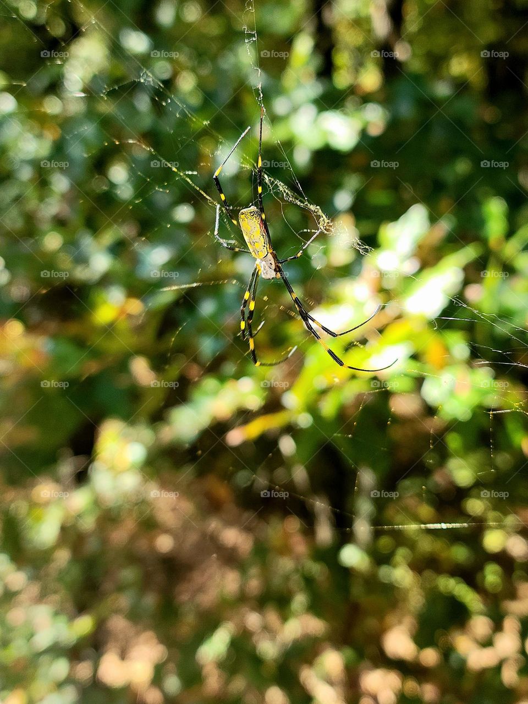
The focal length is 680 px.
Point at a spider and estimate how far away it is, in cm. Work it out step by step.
Pixel: (269, 262)
Edges: (225, 158), (339, 365)
Size in pixels = √((339 − 225)² + (365 − 158)²) = 236 px
True size ≈ 7.8 cm
Depth = focal length × true size / size in pixels = 680 × 7.8 / 236 = 22.5 cm
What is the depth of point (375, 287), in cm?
21.4
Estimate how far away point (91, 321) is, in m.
0.245
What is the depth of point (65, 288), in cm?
25.8
